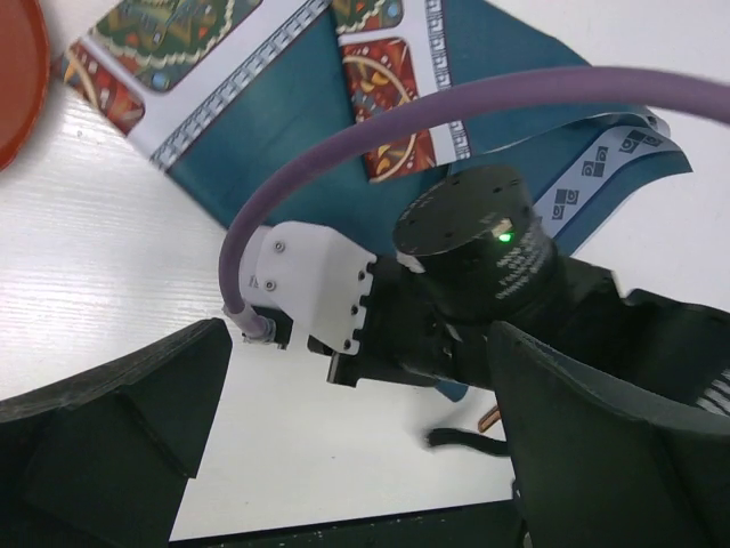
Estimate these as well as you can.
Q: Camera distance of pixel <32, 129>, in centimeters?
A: approximately 26.9 centimeters
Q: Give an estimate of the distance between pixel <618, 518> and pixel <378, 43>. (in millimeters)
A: approximately 337 millimeters
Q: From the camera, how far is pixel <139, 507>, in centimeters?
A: approximately 9.6 centimeters
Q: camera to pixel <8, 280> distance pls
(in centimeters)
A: approximately 28.4 centimeters
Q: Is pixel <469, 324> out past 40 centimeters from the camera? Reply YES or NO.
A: NO
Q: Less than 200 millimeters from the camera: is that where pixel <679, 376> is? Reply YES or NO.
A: YES
